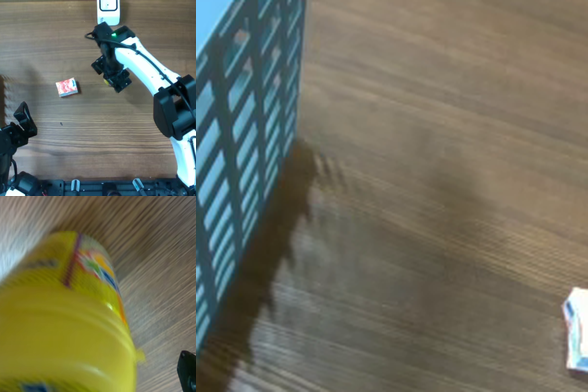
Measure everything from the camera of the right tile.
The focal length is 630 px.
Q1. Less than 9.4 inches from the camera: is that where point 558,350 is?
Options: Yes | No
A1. No

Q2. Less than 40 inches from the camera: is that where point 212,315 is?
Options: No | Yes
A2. Yes

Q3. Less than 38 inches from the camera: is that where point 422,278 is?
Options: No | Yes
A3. Yes

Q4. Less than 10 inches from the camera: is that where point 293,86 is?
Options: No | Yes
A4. No

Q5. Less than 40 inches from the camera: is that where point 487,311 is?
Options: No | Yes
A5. Yes

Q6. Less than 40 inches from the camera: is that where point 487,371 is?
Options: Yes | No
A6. Yes

